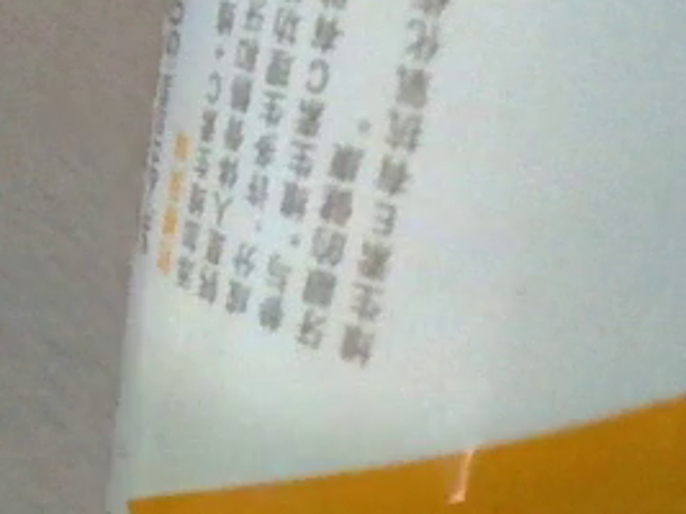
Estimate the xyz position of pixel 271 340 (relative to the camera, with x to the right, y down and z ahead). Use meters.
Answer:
(-0.004, 0.005, 0.062)

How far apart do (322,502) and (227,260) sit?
0.64 inches

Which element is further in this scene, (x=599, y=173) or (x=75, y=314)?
(x=75, y=314)

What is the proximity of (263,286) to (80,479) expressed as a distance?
0.361 m

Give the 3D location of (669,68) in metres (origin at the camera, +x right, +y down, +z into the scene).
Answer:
(0.017, -0.010, 0.053)

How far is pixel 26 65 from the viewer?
486 millimetres

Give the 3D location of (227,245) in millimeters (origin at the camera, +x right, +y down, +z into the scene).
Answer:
(-7, -1, 64)

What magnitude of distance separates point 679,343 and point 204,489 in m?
0.031

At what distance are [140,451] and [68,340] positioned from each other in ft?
1.205

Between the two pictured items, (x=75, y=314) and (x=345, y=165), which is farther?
(x=75, y=314)

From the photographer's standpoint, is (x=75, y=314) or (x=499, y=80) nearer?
(x=499, y=80)

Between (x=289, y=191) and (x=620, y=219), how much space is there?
20 millimetres

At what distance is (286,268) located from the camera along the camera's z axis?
0.201 feet

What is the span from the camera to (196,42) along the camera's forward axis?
0.067 m

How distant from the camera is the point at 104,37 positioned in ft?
1.588

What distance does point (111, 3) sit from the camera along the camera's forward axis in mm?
491

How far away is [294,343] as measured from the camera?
0.200 feet

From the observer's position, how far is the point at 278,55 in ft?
0.201

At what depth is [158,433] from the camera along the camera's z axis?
6.9 cm

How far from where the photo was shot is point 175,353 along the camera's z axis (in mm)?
68

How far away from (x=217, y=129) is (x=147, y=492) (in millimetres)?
26
